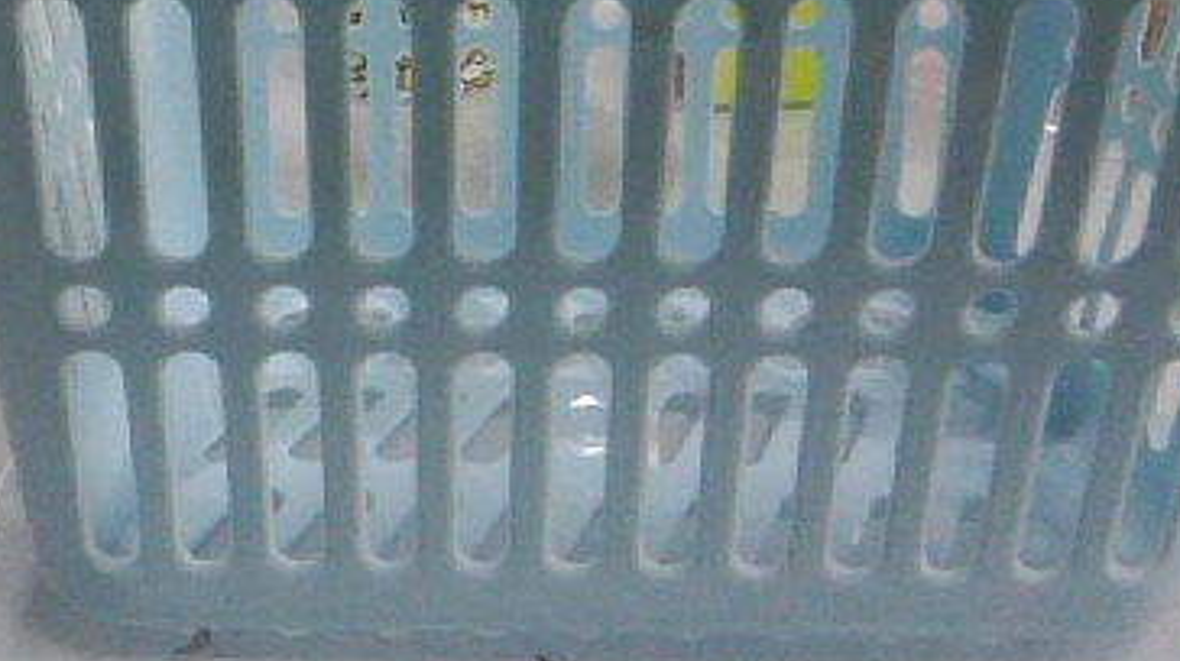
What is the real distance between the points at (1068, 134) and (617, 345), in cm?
9.0
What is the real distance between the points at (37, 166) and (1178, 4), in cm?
20.3
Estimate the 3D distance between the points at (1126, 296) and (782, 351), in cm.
6.5
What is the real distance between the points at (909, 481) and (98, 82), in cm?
17.6
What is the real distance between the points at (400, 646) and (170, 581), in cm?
5.4
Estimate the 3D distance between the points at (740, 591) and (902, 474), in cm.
4.2
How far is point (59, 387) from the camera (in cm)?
31.4
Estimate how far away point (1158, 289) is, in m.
0.30
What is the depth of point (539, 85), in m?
0.28
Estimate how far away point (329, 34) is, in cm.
27.8
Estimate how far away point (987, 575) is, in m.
0.33
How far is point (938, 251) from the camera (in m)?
0.29
